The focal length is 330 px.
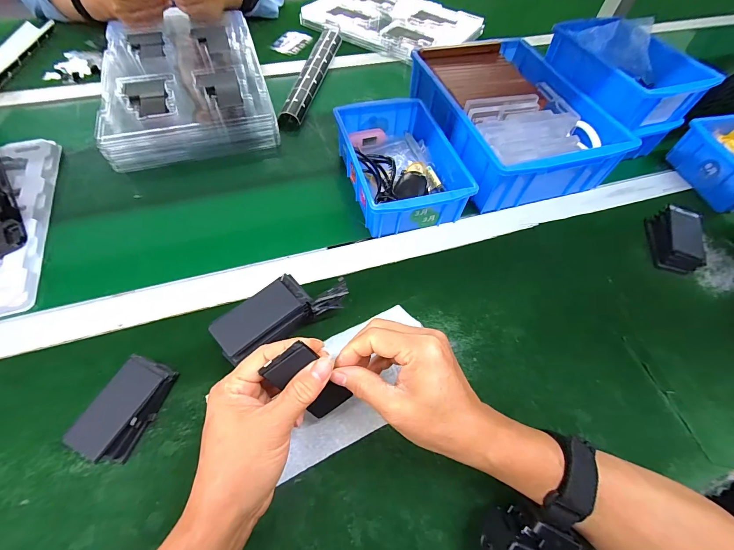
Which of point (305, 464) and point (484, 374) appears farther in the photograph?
point (484, 374)

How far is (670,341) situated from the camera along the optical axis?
36.2cm

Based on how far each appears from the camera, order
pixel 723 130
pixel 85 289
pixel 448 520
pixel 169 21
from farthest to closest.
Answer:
pixel 169 21
pixel 723 130
pixel 85 289
pixel 448 520

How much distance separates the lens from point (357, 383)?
0.239m

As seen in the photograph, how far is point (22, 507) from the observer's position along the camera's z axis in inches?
10.20

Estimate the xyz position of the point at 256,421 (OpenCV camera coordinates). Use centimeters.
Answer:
(-7.1, 9.3, 21.2)

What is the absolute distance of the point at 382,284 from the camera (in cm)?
38.3

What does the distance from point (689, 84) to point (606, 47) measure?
0.125m

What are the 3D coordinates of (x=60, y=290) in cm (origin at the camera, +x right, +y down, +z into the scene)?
(-38.0, 1.9, 41.0)

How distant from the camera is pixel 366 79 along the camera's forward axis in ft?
2.075

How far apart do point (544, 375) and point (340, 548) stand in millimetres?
244

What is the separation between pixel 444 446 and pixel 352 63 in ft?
2.300

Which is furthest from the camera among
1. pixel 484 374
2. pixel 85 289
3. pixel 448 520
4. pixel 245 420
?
pixel 85 289

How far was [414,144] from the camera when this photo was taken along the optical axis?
1.586ft

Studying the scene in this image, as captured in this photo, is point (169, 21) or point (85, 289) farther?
point (169, 21)

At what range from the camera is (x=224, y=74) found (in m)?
0.518

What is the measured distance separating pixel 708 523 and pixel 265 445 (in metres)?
0.298

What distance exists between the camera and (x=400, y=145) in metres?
0.488

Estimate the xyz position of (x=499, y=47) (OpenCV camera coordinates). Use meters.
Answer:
(0.212, -0.365, 0.531)

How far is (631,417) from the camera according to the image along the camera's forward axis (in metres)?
0.322

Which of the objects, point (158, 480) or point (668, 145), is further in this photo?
point (668, 145)

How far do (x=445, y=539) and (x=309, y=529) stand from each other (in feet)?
0.355

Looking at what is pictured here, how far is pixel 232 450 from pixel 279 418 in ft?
0.105
